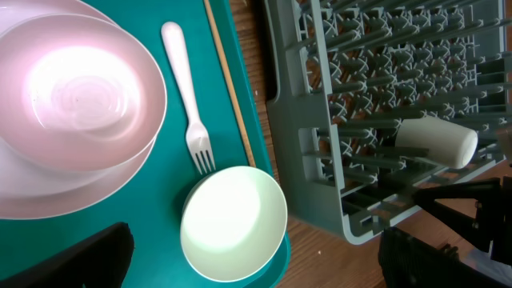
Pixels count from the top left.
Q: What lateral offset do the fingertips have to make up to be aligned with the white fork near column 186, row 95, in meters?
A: Estimate: 0.074 m left.
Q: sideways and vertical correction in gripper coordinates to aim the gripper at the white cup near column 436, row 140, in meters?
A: To line the gripper up with the white cup near column 436, row 140 in its own frame, it should move 0.250 m right and 0.080 m down.
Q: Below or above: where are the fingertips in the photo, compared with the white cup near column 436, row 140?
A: The fingertips appear below the white cup near column 436, row 140 in the photo.
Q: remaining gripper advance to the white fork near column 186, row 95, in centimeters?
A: Estimated 19.5 cm.
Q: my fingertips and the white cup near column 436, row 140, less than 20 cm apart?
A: No.
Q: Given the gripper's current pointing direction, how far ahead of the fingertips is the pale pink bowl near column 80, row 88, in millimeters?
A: 162 mm along the approach axis.
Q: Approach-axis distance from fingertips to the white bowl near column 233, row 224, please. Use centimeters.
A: Approximately 16.6 cm.
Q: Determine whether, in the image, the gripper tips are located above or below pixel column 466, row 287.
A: In the image, the gripper tips are above pixel column 466, row 287.
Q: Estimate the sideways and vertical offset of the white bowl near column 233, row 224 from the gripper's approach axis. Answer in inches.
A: To line the gripper up with the white bowl near column 233, row 224 in its own frame, it should move 1.1 in left and 5.9 in down.
